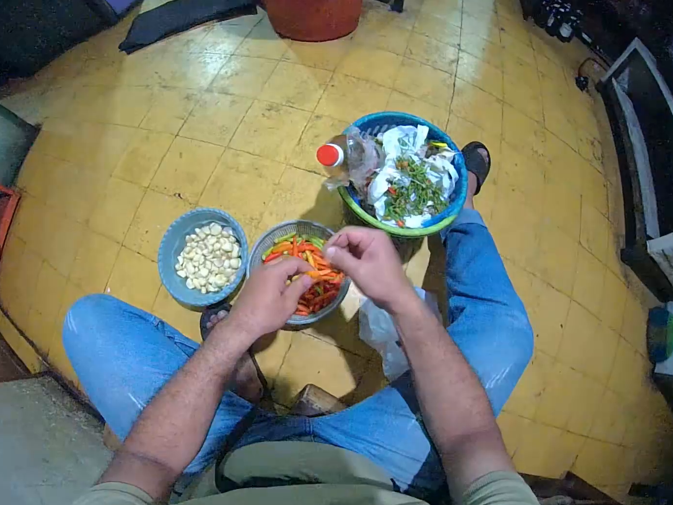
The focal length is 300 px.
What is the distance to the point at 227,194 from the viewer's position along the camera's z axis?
0.808 meters

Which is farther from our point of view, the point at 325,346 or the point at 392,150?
the point at 325,346

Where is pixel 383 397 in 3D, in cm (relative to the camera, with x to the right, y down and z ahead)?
(8.7, 24.0, 45.7)

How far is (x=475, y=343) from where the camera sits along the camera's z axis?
16.77 inches

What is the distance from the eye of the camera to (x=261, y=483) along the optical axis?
9.76 inches

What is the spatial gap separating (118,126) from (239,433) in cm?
113.7

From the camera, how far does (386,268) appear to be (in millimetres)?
358

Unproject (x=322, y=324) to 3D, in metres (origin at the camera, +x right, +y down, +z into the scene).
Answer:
(-0.033, 0.181, 0.738)

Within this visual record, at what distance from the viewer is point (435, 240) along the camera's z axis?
789 mm

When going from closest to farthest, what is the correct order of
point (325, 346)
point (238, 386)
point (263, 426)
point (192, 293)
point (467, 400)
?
point (467, 400) → point (263, 426) → point (238, 386) → point (192, 293) → point (325, 346)

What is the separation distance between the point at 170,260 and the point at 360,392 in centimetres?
59.7

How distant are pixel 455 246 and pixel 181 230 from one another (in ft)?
2.139

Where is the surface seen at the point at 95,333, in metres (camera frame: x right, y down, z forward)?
(-0.312, 0.103, 0.287)

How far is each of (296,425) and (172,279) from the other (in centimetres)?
48.0

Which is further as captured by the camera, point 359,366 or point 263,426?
point 359,366

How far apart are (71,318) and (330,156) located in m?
0.435

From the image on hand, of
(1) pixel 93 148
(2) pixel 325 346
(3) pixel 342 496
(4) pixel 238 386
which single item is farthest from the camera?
(1) pixel 93 148

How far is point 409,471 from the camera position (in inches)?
13.69

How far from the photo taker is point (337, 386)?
70.5cm

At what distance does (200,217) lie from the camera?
0.690 m

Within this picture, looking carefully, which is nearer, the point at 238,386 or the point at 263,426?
the point at 263,426

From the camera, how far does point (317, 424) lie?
1.377ft

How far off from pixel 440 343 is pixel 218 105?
3.155 feet
